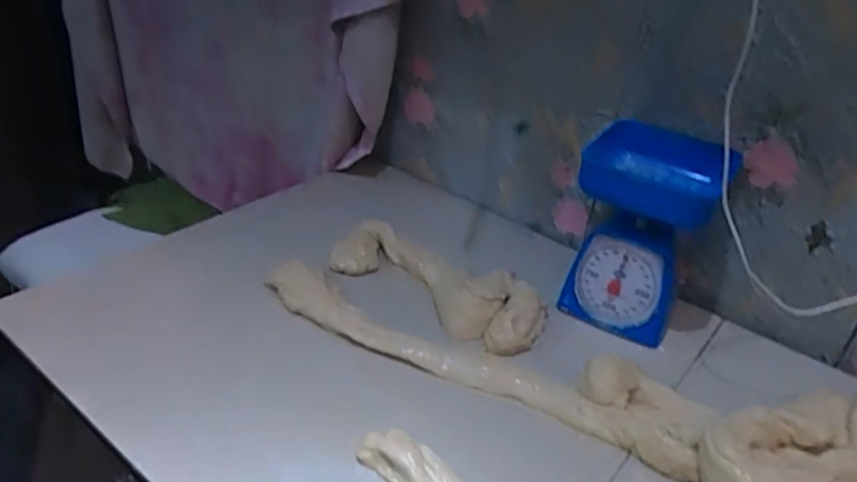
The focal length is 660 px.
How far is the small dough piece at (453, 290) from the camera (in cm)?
78.1
